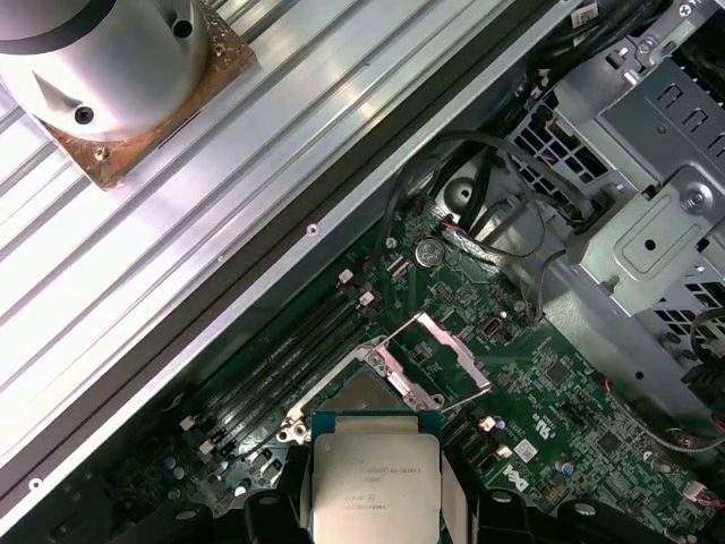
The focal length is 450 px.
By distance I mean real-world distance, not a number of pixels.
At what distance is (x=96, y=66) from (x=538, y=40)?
260mm

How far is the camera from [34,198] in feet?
1.12

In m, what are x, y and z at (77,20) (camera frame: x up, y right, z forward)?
(0.142, -0.158, 0.246)

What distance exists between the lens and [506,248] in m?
0.33

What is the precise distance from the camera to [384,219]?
0.24 metres

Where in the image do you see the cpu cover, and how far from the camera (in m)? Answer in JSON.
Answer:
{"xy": [407, 379], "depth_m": 0.301}

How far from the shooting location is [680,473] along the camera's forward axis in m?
0.31

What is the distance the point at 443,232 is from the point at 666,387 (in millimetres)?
200

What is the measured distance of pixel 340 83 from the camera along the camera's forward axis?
35.3cm

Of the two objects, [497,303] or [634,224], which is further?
[497,303]

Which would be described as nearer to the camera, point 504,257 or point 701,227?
point 701,227

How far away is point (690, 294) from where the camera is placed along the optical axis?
0.27 m

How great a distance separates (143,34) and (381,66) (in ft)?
0.56

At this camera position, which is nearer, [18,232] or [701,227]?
[701,227]

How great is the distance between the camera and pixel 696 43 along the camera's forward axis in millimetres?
234

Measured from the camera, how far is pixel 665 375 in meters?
0.33

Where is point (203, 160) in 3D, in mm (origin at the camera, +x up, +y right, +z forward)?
(91, -125, 348)
